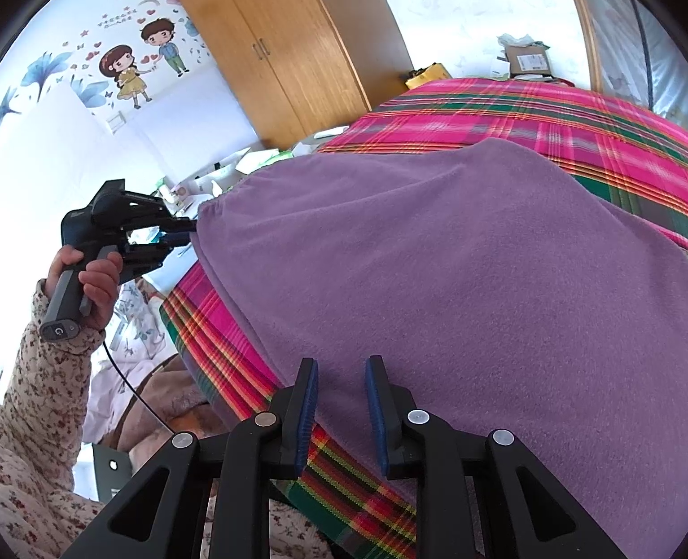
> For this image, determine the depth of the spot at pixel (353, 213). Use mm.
198
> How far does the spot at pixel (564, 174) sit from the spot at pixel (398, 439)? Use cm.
18
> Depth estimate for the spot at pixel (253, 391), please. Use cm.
15
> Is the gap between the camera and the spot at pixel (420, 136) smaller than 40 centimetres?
Yep.
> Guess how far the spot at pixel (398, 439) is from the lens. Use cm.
7
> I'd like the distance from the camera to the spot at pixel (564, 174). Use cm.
13
